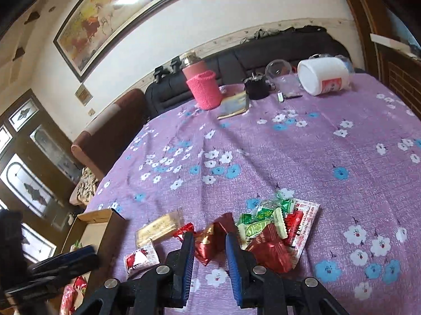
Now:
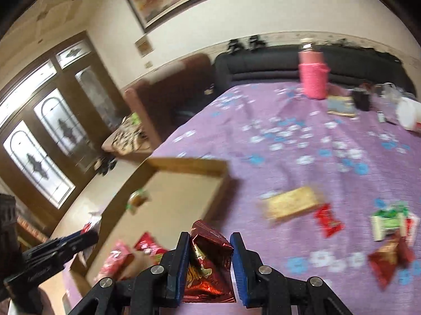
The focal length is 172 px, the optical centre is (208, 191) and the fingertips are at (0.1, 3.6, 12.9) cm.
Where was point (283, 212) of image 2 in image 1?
[146, 242]
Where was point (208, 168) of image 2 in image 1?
[106, 216]
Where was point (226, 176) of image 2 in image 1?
[111, 221]
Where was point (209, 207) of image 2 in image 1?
[98, 250]
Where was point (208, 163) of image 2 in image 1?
[104, 213]
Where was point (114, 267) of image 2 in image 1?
[67, 303]
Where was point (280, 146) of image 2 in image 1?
[160, 177]
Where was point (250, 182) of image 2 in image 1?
[134, 219]
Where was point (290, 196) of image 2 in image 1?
[152, 227]
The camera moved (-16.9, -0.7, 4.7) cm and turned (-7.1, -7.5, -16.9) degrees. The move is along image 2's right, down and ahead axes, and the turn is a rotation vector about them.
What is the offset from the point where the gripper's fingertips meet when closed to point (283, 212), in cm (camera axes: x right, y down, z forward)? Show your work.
Same point in image 1: (146, 242)
Lens distortion: too large to triangulate
Depth by eye ≈ 20.6 cm
Right of the camera ≈ 9.7 cm
Down from the camera ≈ 2.7 cm
From the fingertips = (right, down, depth) − fingertips = (9.7, 2.7, 20.6) − (0.1, 3.6, 12.9) = (9.6, -0.9, 7.7) cm
Between the fingers? no
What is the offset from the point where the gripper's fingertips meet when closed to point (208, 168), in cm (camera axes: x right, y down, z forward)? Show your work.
Same point in image 1: (106, 216)
Lens distortion: too large to triangulate
Depth by eye ≈ 29.2 cm
Right of the camera = (x − centre x) × depth / focal length = (208 − 208) × 29.2 / 172 = 0.0 cm
Down from the camera = (y − centre y) × depth / focal length = (168 − 191) × 29.2 / 172 = -3.9 cm
From the fingertips = (right, down, depth) − fingertips = (0.0, -3.9, 29.2) − (0.1, 3.6, 12.9) = (-0.1, -7.5, 16.3) cm
Between the fingers? no
